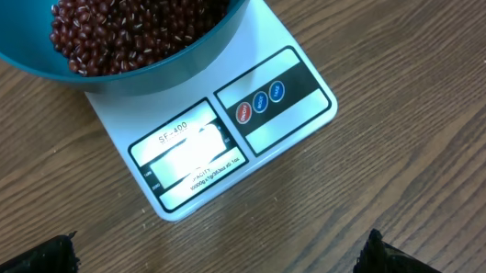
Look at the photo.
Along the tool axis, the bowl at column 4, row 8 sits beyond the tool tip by 12.2 centimetres.
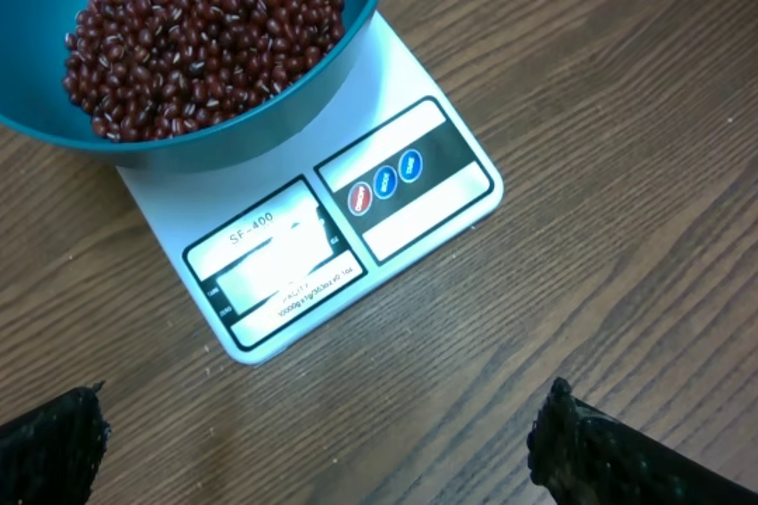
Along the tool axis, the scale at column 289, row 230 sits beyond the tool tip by 12.4 centimetres.
